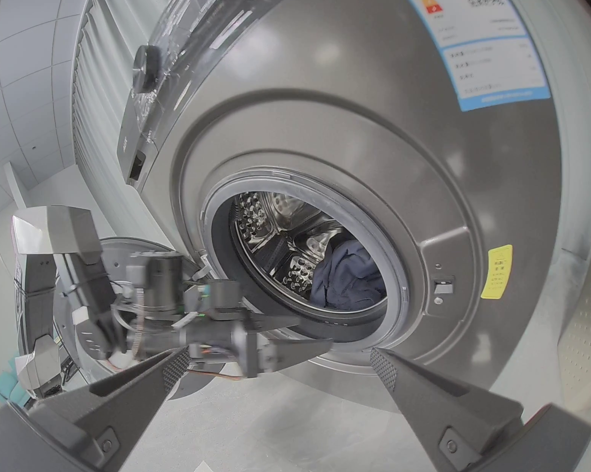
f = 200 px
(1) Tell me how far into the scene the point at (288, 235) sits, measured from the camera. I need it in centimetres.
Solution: 63.5 cm
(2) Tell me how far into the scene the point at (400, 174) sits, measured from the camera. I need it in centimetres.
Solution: 13.1 cm
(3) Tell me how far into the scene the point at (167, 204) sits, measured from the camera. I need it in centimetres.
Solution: 31.1 cm
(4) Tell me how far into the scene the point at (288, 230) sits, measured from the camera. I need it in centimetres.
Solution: 62.6 cm
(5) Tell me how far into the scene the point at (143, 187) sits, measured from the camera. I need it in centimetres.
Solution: 32.5 cm
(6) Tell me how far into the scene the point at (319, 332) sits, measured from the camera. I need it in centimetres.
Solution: 35.2 cm
